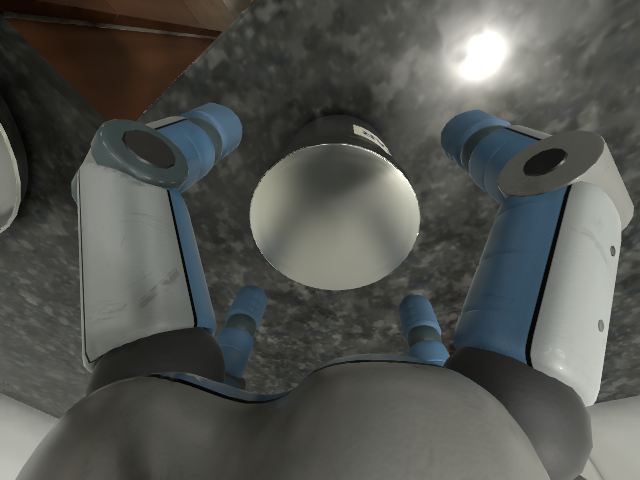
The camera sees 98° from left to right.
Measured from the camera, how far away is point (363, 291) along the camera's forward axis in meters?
0.304

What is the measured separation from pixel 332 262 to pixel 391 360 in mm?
130

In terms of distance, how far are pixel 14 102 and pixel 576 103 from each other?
1.371ft

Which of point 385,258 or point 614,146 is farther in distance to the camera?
point 614,146

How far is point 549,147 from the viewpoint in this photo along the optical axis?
6.8 centimetres

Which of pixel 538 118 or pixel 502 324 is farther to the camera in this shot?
pixel 538 118

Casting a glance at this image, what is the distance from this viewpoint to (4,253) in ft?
1.023

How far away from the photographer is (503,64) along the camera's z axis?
0.597 feet

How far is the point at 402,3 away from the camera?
6.64 inches

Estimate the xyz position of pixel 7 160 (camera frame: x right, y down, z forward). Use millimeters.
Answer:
(-276, -70, 245)

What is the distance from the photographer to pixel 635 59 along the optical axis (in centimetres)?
17.5

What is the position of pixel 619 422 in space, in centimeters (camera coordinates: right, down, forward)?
(39.5, 24.1, 36.6)

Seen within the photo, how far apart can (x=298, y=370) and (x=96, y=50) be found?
0.470 m

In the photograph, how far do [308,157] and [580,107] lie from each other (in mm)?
202

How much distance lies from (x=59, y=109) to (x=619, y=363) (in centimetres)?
63.7

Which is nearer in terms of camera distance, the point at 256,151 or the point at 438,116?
the point at 438,116

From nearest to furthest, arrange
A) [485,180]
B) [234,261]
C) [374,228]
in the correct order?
1. [485,180]
2. [374,228]
3. [234,261]

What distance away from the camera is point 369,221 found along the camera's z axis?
0.487 ft

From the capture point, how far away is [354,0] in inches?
6.67

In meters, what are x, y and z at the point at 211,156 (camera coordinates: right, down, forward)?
(-0.038, -0.029, 0.098)

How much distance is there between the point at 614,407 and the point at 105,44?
0.807 m

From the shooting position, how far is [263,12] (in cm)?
17.6

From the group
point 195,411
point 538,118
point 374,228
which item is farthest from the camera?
point 538,118
